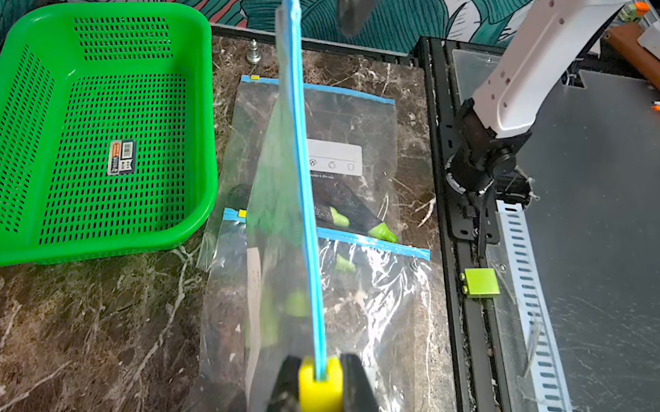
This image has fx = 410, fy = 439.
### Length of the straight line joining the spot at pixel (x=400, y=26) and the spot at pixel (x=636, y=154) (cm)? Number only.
47

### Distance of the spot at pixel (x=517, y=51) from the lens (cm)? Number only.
40

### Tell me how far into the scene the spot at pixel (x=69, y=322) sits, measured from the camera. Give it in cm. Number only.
47

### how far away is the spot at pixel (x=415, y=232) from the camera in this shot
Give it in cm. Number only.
58

